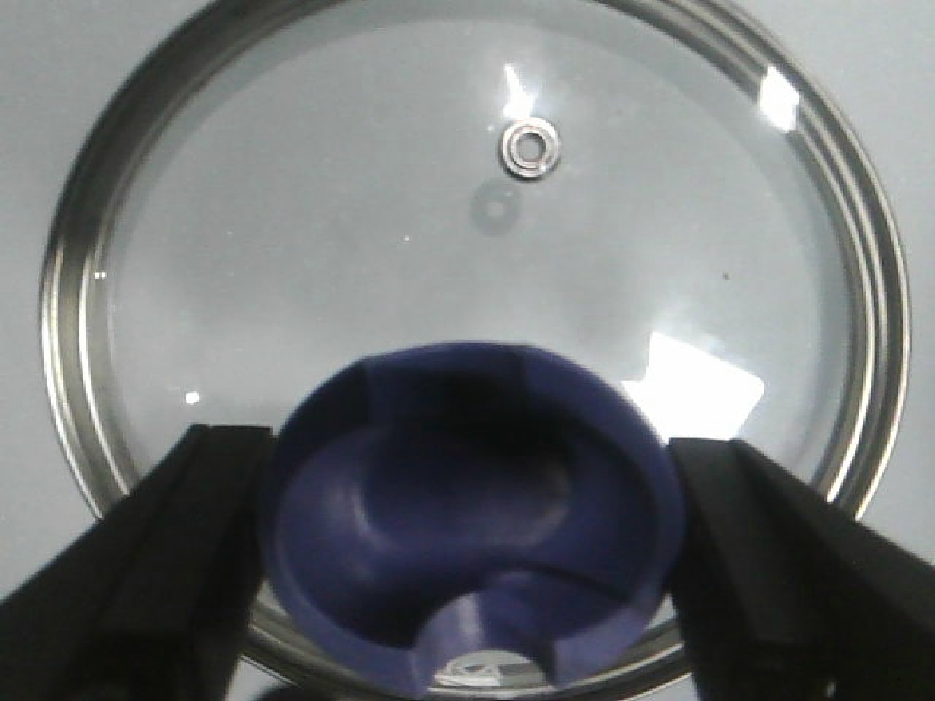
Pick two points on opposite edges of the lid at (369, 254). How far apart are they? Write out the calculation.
True size ≈ 17.1 cm
Opposite edges: (50, 253), (899, 256)
Size in pixels = √((899 - 50)² + (256 - 253)²) = 849 px
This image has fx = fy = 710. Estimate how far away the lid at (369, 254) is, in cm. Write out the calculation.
Depth = focal length · true size / size in pixels = 710 · 17.1 / 849 = 14.3 cm
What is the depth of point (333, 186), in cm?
14.6
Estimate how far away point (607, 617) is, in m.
0.11
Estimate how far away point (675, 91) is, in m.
0.14
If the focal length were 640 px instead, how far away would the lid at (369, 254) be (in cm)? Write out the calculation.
Depth = focal length · true size / size in pixels = 640 · 17.1 / 849 = 12.9 cm
